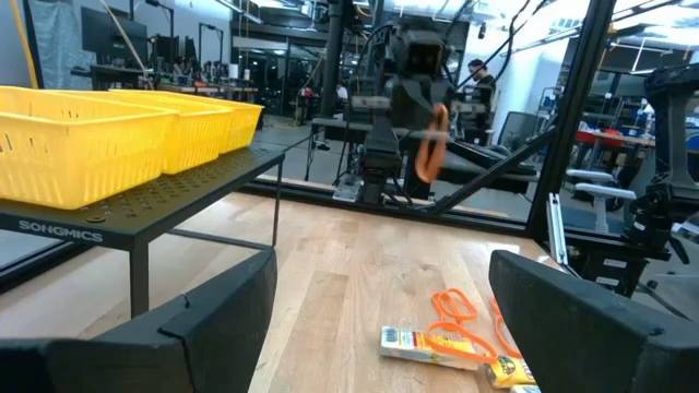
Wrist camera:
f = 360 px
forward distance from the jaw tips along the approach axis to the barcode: 7.8 inches
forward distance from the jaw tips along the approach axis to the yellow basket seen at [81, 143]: 4.0 inches
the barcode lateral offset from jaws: 1.2 inches to the right
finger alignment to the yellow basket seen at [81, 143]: 6.5 inches to the left, 0.7 inches up
